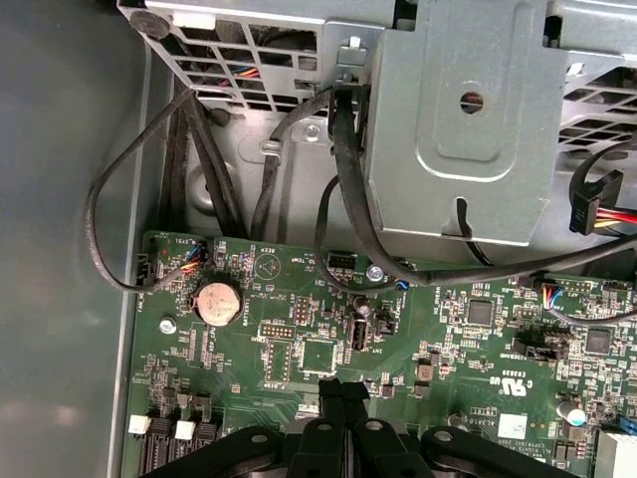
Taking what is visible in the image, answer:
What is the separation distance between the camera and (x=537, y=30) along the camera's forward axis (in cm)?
10.1

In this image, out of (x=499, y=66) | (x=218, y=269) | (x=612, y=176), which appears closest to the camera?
(x=499, y=66)

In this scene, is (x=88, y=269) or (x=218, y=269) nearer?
(x=88, y=269)

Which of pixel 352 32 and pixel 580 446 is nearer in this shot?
pixel 352 32

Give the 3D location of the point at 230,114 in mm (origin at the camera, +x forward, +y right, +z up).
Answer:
(199, -45, 66)

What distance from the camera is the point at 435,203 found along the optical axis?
0.337ft

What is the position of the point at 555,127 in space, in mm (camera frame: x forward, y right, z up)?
(102, 62, 31)

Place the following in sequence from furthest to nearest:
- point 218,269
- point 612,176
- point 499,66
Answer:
point 218,269 > point 612,176 > point 499,66

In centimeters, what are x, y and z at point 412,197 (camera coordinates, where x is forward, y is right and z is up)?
(10.3, 2.5, 1.2)

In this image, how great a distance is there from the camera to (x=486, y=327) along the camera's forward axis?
0.612ft

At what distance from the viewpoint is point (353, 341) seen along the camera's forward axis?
176 mm

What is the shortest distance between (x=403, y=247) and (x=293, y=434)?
11.7 cm

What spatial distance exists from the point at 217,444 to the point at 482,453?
0.064 m

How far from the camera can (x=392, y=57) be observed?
0.102m

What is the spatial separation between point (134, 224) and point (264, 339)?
8.0 centimetres

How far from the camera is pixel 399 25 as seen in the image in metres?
0.106

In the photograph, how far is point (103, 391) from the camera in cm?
17.0

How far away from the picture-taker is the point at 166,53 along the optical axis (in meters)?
0.134

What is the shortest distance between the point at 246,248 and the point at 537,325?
14.4 centimetres

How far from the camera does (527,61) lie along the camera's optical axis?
0.333 ft

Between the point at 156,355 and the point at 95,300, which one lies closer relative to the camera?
the point at 95,300

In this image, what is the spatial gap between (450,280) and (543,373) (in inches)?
2.67

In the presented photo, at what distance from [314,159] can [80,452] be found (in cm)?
16.4
